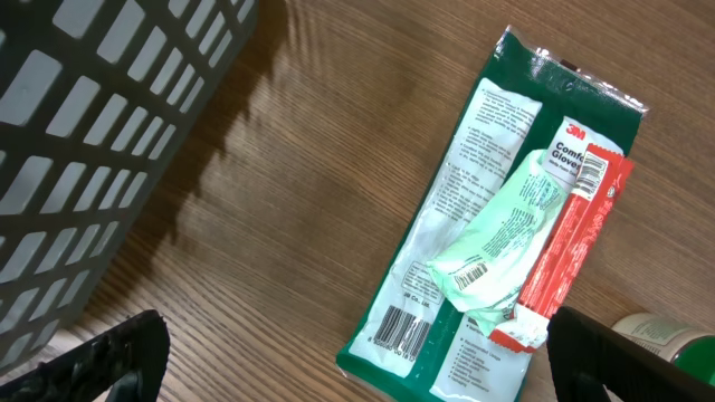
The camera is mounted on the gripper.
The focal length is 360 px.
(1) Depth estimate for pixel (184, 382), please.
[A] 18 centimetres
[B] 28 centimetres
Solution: B
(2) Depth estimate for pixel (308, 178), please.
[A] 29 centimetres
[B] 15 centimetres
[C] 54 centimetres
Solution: A
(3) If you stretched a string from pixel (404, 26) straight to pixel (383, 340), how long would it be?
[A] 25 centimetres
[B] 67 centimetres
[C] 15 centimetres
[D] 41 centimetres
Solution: A
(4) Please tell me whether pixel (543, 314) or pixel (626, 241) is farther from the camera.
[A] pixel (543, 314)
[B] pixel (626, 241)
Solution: B
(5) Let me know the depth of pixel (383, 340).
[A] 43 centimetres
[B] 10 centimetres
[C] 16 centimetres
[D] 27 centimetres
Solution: D
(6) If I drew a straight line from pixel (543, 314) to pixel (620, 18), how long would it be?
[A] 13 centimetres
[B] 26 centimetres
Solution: B
